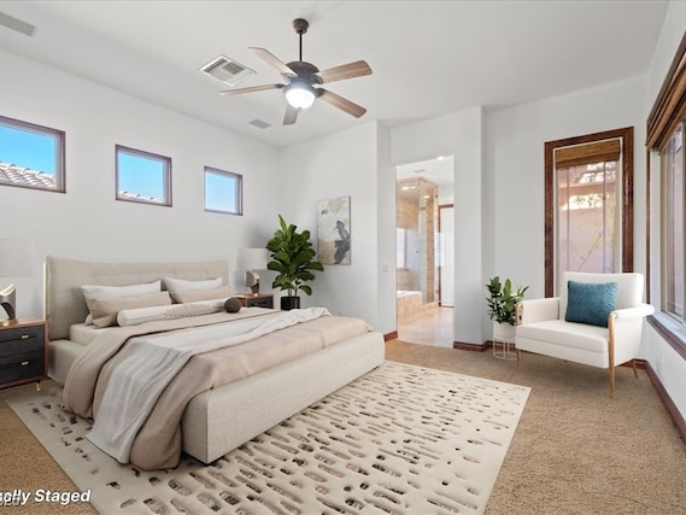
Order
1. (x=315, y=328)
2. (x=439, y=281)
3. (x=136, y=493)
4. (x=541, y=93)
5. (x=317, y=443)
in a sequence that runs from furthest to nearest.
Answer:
(x=439, y=281) → (x=541, y=93) → (x=315, y=328) → (x=317, y=443) → (x=136, y=493)

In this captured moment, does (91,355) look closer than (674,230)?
Yes

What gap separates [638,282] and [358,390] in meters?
2.77

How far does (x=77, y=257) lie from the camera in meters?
3.79

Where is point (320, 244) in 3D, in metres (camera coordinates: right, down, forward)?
(-0.36, -0.20, 5.72)

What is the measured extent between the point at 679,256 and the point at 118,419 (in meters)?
4.37

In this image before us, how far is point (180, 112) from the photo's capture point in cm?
476

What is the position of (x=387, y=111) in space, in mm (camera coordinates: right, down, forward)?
(577, -1898, 4788)

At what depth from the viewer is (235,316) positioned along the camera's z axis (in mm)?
3655

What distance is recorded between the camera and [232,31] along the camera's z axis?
10.2 feet

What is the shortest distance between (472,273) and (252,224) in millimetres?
3328

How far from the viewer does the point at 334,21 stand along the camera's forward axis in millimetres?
2975

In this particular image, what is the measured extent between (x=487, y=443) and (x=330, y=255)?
3665 millimetres

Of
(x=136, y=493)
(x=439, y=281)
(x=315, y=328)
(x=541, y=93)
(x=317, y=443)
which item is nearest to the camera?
(x=136, y=493)

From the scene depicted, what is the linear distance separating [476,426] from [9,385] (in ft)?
11.9

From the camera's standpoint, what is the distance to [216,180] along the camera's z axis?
5.36m

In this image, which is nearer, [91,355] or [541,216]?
[91,355]

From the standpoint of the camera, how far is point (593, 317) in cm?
351

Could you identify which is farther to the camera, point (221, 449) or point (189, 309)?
point (189, 309)

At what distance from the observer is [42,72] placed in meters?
3.54

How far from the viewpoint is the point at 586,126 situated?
4.24 metres

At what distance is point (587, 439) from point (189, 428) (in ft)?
7.94

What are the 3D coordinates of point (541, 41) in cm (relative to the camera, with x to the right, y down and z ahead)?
(176, -191, 327)
